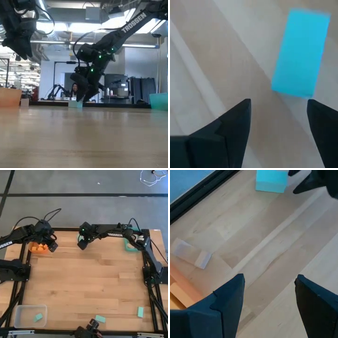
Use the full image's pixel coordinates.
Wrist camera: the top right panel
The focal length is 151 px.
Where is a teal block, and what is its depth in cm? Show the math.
Position in the image: (300, 55)
Endpoints: (290, 95), (309, 11)
Apparent size = sqrt((309 - 290)**2 + (95 - 11)**2) = 86 px
Physical size ~ 6.3 cm
Depth = focal length * physical size / apparent size = 151 * 6.3 / 86 = 11.1 cm
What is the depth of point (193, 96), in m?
0.141
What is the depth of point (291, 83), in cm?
10.5
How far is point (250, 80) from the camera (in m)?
0.138
